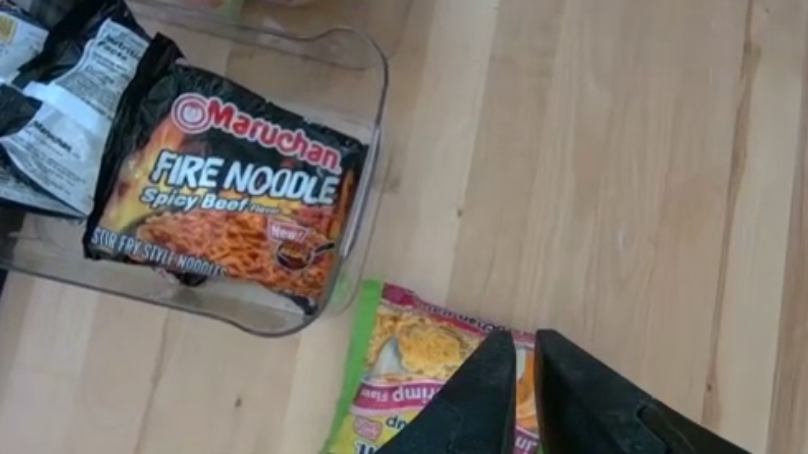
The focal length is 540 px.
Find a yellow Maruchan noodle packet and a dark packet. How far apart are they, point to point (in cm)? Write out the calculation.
Yellow Maruchan noodle packet: at (414, 340), depth ~ 33.5 cm
Dark packet: at (228, 187), depth ~ 31.0 cm
Gap in the image plane ~ 14.1 cm
Depth gap = 33.5 - 31.0 = 2.5 cm
Total distance = sqrt(gap in the image plane**2 + depth gap**2) = sqrt(14.1**2 + 2.5**2) = 14.3 cm
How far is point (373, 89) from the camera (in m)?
0.384
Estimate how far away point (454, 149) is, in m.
0.381
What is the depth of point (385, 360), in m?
0.336
